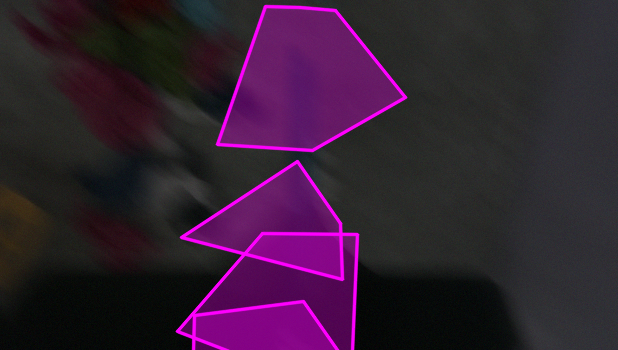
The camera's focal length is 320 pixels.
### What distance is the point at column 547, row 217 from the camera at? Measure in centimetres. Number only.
43.3

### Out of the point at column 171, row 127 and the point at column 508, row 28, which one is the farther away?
point at column 508, row 28

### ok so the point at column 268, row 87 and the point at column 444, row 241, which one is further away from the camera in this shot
point at column 444, row 241

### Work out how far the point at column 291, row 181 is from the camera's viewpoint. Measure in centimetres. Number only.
32.6

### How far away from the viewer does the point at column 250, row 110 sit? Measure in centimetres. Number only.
28.4

